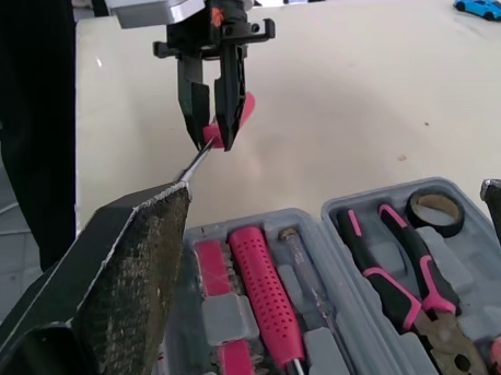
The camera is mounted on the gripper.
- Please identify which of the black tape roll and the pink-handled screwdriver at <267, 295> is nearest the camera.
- the pink-handled screwdriver
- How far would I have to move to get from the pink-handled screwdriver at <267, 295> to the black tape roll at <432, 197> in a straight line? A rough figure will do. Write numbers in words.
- sixteen centimetres
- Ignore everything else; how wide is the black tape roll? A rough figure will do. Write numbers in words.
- four centimetres
